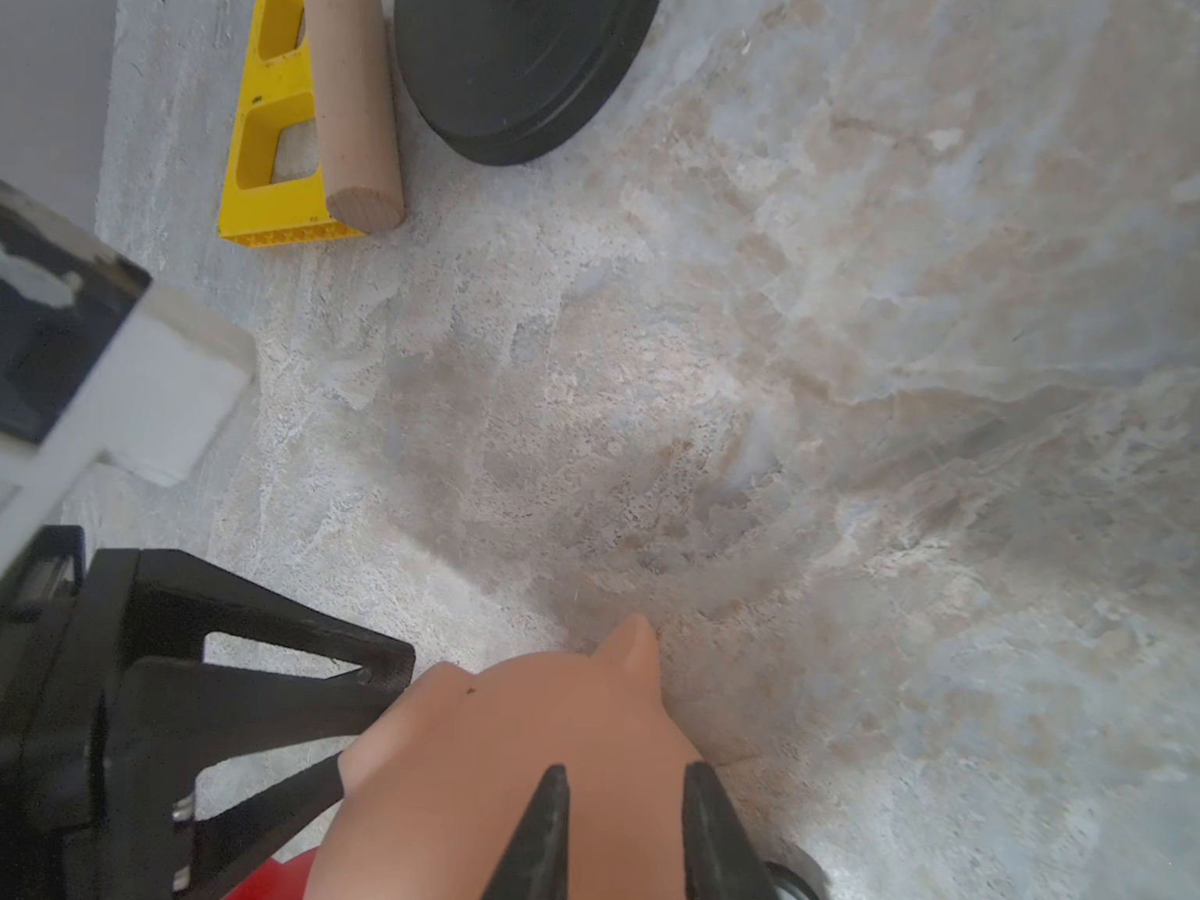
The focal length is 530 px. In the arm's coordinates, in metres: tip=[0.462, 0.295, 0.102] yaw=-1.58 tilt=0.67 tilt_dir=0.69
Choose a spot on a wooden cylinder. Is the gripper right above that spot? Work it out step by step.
Wooden cylinder: pixel (345, 35)
Spot straight below the gripper: (746, 664)
Error right in the image ≈ -0.158 m
Error up in the image ≈ 0.228 m
Image right, in the arm's axes = (cos(yaw), sin(yaw)) = (cos(-1.58), sin(-1.58)) = (-0.009, -1.000)
Image up, in the arm's axes = (-sin(yaw), cos(yaw)) = (1.000, -0.009)
Move = error right × image right + error up × image up = -0.158 × (-0.009, -1.000) + 0.228 × (1.000, -0.009) = (0.229, 0.156) m
Target = tip + move = (0.462, 0.295) + (0.229, 0.156) = (0.691, 0.451) m
Distance to move = √(0.229² + 0.156²) = 0.277 m
Lined up (within 0.02 m)? 0.277 ≥ 0.02, so no
